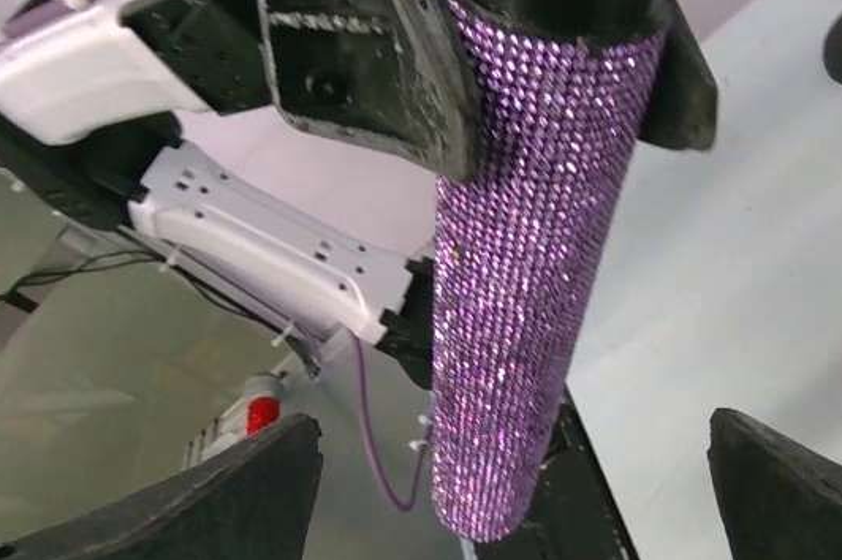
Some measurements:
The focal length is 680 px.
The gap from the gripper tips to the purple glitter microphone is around 8.1 cm.
